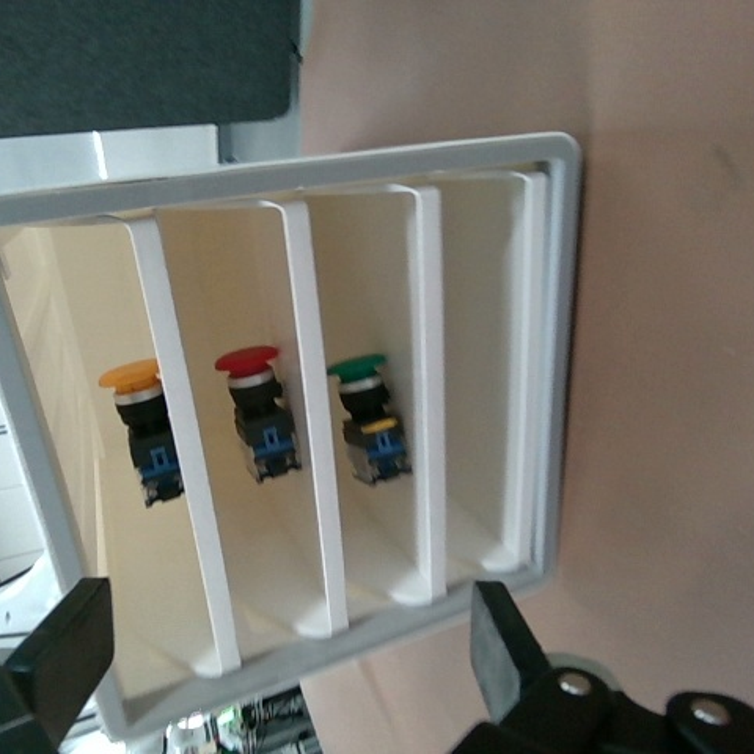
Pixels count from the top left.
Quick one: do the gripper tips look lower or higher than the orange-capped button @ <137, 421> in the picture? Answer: Lower.
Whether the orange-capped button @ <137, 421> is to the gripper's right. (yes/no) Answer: No.
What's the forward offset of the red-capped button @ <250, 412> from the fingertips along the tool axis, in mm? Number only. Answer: 205
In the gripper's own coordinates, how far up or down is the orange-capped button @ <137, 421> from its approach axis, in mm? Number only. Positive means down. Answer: -27
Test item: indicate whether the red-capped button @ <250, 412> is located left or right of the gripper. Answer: left
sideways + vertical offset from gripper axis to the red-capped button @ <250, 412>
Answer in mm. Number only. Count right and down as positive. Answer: (-38, -27)
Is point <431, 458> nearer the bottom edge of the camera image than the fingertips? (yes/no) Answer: No.
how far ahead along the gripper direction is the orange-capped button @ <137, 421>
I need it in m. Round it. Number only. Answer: 0.17
